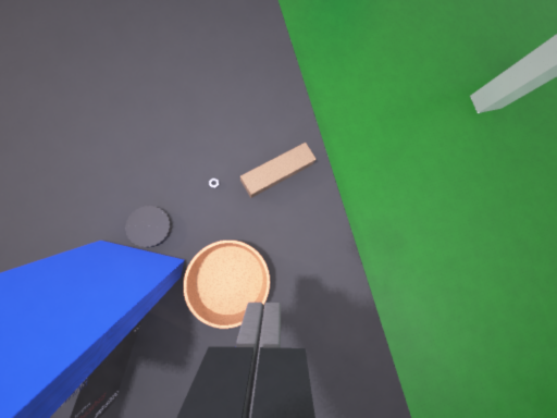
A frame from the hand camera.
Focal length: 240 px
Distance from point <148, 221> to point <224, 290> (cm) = 14.1
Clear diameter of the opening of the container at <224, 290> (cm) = 9.8
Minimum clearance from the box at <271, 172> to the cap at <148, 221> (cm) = 11.5
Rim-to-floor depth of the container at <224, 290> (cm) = 3.8
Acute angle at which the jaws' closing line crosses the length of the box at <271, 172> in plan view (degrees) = 32
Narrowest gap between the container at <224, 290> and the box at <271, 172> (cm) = 7.0
